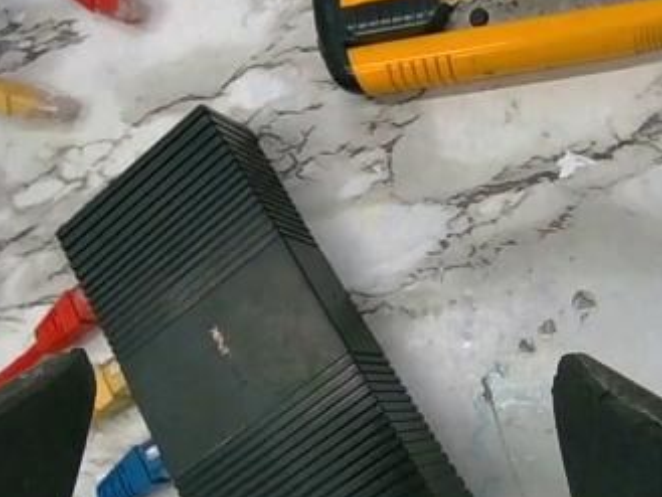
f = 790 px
<question>To push the yellow plug at <113, 397> aside, should the gripper travel along the right or left part of the frame?</question>
<answer>left</answer>
<question>Sweeping your eyes across this photo in one direction, from which side, left or right, should you start so that the yellow plug at <113, 397> is seen before the yellow utility knife at <614, 1>?</question>
<answer>left</answer>
<question>If the photo were rotated 180 degrees, which side would the yellow utility knife at <614, 1> end up on, right or left?</question>
<answer>left</answer>
